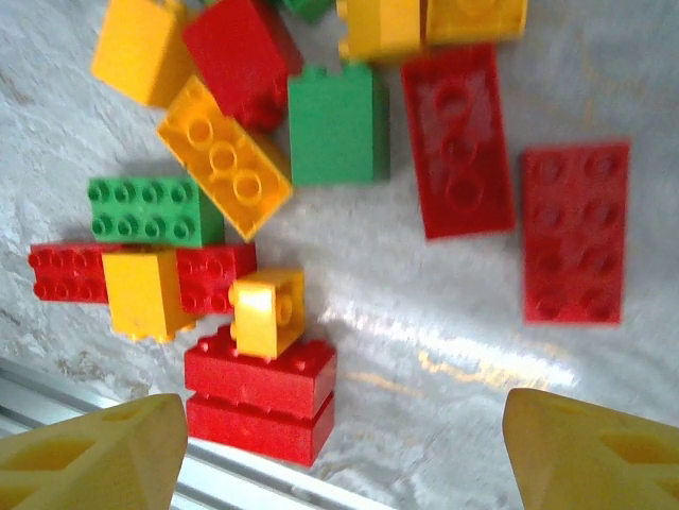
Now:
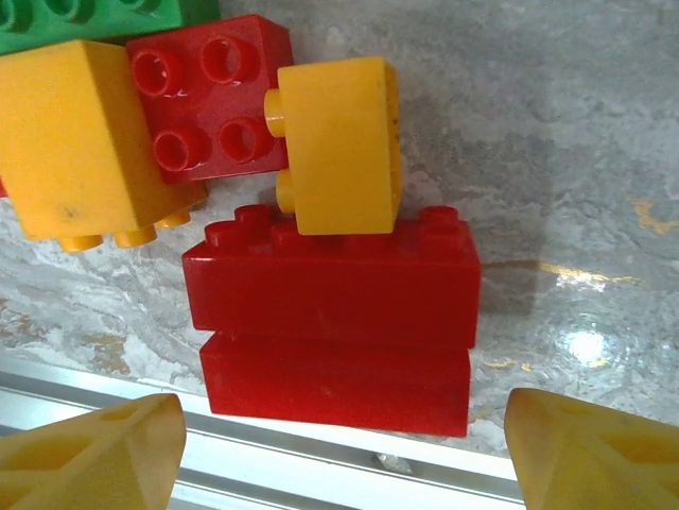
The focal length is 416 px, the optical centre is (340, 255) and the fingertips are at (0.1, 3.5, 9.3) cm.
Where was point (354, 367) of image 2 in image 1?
[258, 420]
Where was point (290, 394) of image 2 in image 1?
[228, 430]
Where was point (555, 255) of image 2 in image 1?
[382, 375]
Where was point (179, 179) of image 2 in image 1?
[191, 312]
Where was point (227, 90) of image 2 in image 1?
[216, 279]
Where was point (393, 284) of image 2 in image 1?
[276, 381]
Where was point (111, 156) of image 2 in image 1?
[160, 302]
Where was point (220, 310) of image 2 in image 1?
[198, 381]
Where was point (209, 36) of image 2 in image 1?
[211, 257]
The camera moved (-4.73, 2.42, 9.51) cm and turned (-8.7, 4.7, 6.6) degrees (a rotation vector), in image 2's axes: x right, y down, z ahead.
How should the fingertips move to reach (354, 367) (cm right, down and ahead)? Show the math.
Same point in image 1: (258, 420)
Lens distortion: small
With the camera's turn undone = (258, 420) rotated by (8.7, -4.7, -6.6) degrees = (242, 363)
Parallax in x = 242 - 354 = -112 px
Pixels from centre = 242 - 340 = -98 px
Depth = (focal length · move right - pixels from centre · move ahead) / parallax = (416 · (-4.73) - (-98) · 9.51) / (-112) = (-1967.68 - (-931.98)) / (-112) = -1035.7 / (-112) = 9.2 cm
Right of the camera = (x - centre x) · depth / focal length = (354 - 340) · 9.2 / 416 = 0.3 cm
Down from the camera = (y - centre y) · depth / focal length = (367 - 255) · 9.2 / 416 = 2.5 cm
Offset = (right, down, depth) - fingertips = (0.3, 2.5, 9.2) - (0.1, 3.5, 9.3) = (0.2, -1.0, -0.1) cm
If I closed now, would that point be between the fingertips? yes
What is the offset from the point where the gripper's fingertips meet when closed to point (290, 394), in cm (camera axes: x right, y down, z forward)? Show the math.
Same point in image 1: (228, 430)
Lens distortion: small
With the camera's turn undone = (228, 430) rotated by (8.7, -4.7, -6.6) degrees = (214, 376)
Parallax in x = 214 - 290 = -76 px
Pixels from centre = 214 - 340 = -126 px
Depth = (focal length · move right - pixels from centre · move ahead) / parallax = (416 · (-4.73) - (-126) · 9.51) / (-76) = (-1967.68 - (-1198.26)) / (-76) = -769.42 / (-76) = 10.1 cm
Right of the camera = (x - centre x) · depth / focal length = (290 - 340) · 10.1 / 416 = -1.2 cm
Down from the camera = (y - centre y) · depth / focal length = (394 - 255) · 10.1 / 416 = 3.4 cm
Offset = (right, down, depth) - fingertips = (-1.2, 3.4, 10.1) - (0.1, 3.5, 9.3) = (-1.3, -0.1, 0.8) cm
If I closed now, would that point be between the fingertips? maybe
